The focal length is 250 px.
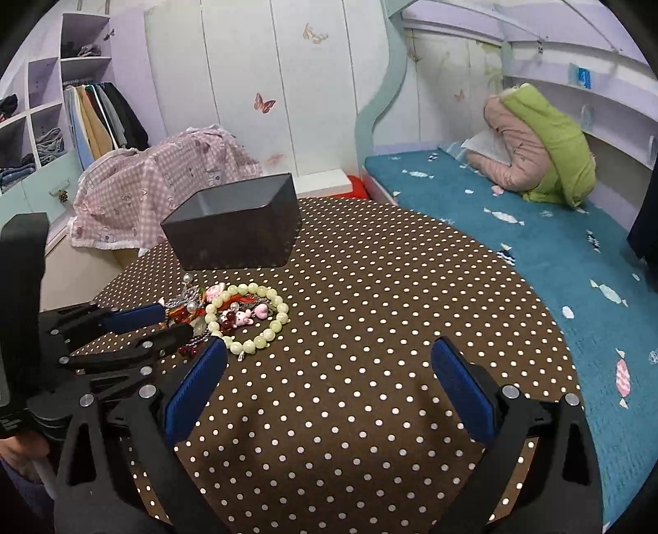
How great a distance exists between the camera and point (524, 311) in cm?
16.1

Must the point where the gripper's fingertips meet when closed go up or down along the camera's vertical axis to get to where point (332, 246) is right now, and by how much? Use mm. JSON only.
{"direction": "up", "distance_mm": 59}

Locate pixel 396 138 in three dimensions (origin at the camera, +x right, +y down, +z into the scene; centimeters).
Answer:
(41.9, -79.6, 138.2)

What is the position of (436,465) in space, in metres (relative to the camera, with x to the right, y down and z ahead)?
(0.059, 0.107, 0.097)

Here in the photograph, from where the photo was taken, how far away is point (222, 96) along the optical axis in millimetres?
1105

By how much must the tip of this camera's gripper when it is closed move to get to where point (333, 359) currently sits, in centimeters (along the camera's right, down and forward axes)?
(0.2, 2.7, 3.7)

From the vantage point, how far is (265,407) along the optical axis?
0.469 feet

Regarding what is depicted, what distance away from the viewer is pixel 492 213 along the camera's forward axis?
0.796 metres

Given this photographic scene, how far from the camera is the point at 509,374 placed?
127 millimetres

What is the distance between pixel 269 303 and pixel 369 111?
1434 mm

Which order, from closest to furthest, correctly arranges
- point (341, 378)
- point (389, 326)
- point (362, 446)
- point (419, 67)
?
point (362, 446), point (341, 378), point (389, 326), point (419, 67)

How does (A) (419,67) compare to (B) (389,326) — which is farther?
(A) (419,67)

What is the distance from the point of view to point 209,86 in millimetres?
1048

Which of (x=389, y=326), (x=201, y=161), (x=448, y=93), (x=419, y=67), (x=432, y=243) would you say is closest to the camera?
(x=389, y=326)

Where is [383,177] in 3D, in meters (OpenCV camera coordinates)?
(0.269, -0.442, 1.170)

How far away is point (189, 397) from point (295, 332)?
0.394 ft

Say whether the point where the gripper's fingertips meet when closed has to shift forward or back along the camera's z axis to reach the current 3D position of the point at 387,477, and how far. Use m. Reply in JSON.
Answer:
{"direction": "back", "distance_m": 0.031}

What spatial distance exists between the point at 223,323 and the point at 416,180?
1.116m

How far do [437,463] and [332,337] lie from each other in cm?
11.6

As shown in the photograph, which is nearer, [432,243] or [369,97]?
[432,243]

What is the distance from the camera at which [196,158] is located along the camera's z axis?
2.931 feet

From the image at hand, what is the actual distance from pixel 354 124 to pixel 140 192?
46.74 inches

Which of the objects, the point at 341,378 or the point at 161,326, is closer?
the point at 341,378

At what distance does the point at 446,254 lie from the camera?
23.3 cm

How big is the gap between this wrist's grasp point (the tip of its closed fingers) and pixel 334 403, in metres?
0.049

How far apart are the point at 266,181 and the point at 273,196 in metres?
0.061

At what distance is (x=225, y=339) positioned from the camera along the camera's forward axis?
17.4 cm
